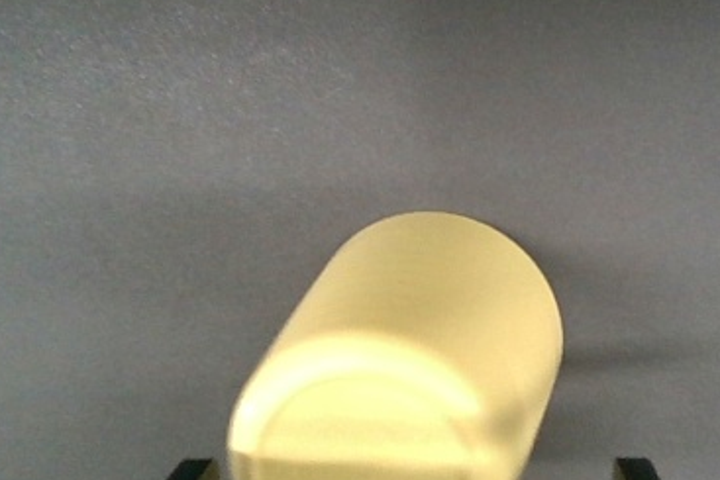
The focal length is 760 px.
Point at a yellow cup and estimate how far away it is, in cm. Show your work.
Pixel: (387, 420)
Edge pixels: (275, 340), (524, 464)
Span in pixels = √((524 − 275)² + (464 − 340)²) = 278 px
True span ≈ 5.6 cm
Distance = focal length × true span / span in pixels = 760 × 5.6 / 278 = 15.3 cm
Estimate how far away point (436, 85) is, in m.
0.216
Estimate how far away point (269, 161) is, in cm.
22.3
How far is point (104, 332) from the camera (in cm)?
23.6
